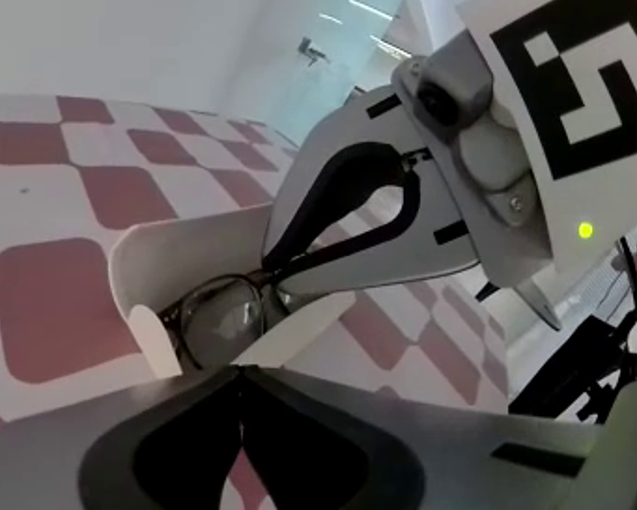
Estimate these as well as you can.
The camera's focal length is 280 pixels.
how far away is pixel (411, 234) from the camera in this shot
I'd say 128 mm.
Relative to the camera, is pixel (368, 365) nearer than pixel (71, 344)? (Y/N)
N
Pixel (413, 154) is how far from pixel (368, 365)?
Approximately 153 mm.
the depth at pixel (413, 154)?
Close to 126 mm.
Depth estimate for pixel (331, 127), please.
136 mm or so.
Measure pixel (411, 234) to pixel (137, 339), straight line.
Roughly 138 mm.
